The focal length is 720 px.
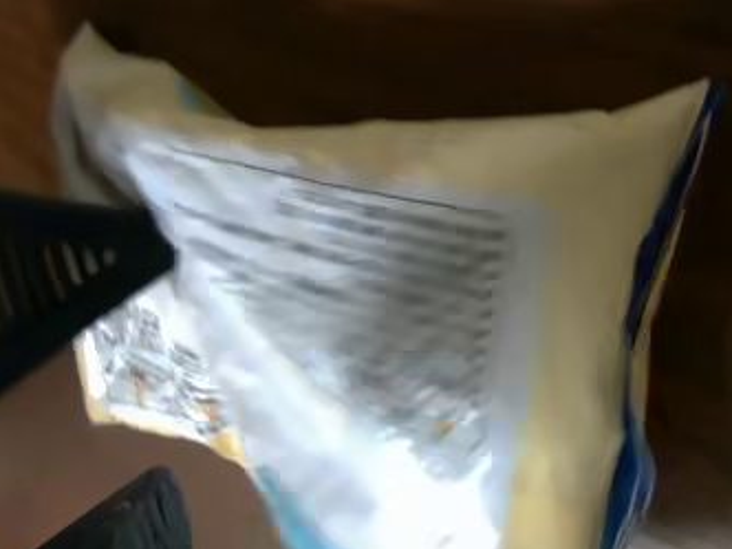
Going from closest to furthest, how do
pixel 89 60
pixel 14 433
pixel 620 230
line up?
pixel 620 230 → pixel 89 60 → pixel 14 433

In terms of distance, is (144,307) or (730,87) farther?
(144,307)

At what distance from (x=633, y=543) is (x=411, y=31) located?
0.125m

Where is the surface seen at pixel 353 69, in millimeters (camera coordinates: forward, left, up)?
(172, 2, 49)

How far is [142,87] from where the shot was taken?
0.183 m

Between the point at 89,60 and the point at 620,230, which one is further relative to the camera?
the point at 89,60

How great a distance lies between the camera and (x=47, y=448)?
1.207ft

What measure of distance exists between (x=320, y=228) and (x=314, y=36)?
0.074 m

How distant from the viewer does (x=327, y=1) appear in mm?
171

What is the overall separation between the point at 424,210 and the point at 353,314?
2.5 centimetres

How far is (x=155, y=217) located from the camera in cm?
18.4

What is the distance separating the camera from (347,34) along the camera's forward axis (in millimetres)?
170

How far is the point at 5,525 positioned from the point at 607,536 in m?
0.432

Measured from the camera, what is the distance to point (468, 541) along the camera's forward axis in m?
0.114

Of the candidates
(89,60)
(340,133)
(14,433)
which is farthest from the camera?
(14,433)

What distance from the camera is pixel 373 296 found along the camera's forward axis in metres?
0.119

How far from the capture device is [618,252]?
0.318 ft

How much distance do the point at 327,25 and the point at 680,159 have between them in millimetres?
103

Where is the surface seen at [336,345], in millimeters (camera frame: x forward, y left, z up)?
(128, 5, -12)

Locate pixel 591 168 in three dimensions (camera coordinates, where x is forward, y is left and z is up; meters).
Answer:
(0.097, -0.032, 0.015)

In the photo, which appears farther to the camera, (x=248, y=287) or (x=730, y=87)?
(x=248, y=287)

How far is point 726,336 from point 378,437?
0.223 ft

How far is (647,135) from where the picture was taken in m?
0.096
